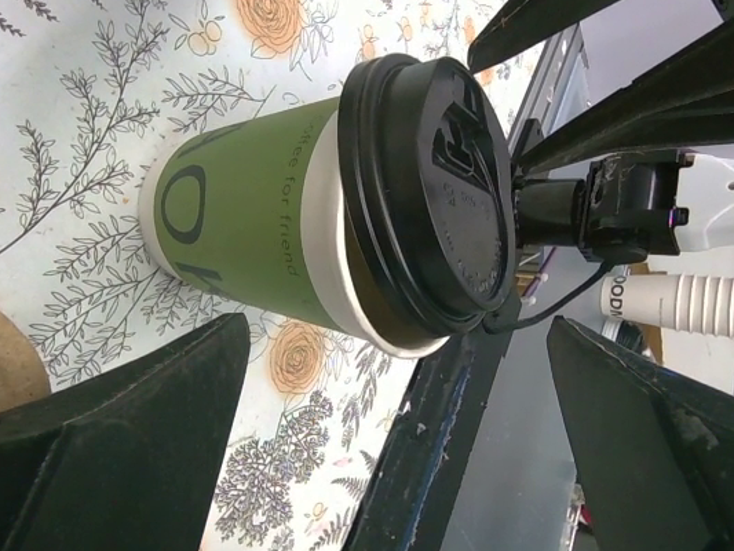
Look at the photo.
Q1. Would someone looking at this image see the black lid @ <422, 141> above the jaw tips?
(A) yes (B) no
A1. A

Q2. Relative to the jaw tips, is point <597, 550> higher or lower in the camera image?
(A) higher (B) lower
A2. B

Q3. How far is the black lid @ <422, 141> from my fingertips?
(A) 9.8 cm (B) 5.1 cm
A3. B

